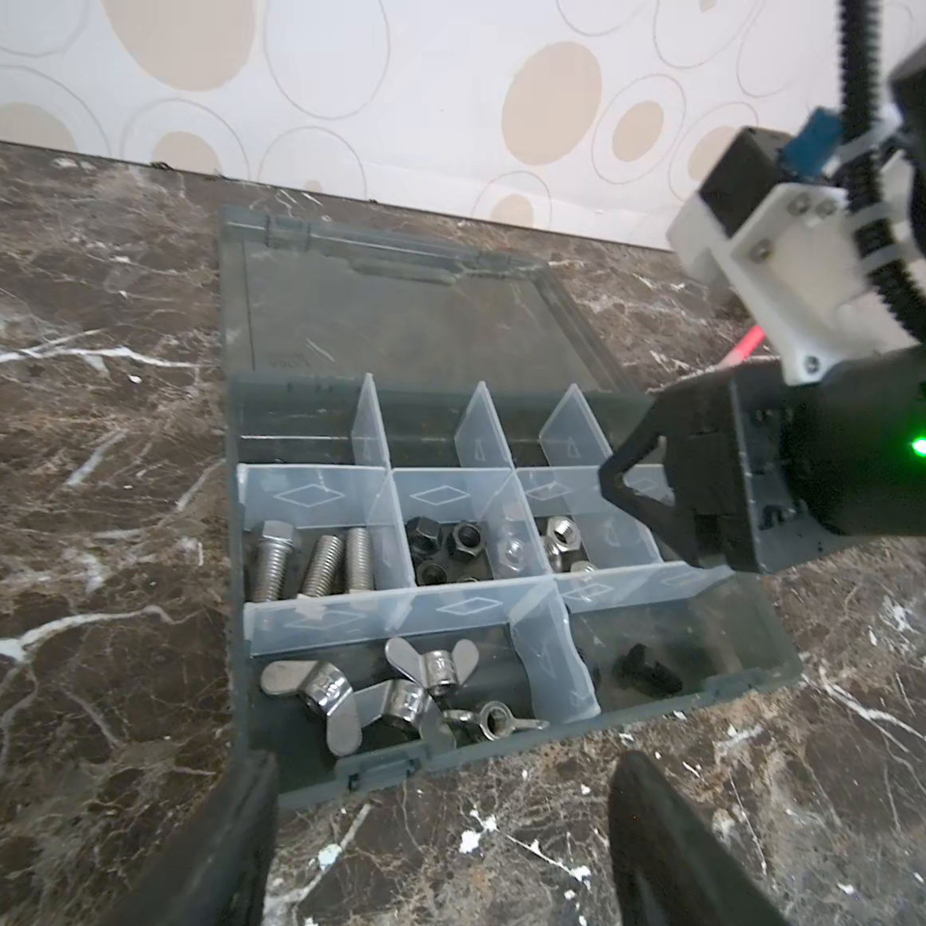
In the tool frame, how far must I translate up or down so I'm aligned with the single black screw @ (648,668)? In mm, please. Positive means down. 139
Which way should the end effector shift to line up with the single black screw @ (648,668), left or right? right
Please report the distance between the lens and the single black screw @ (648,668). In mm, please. 305
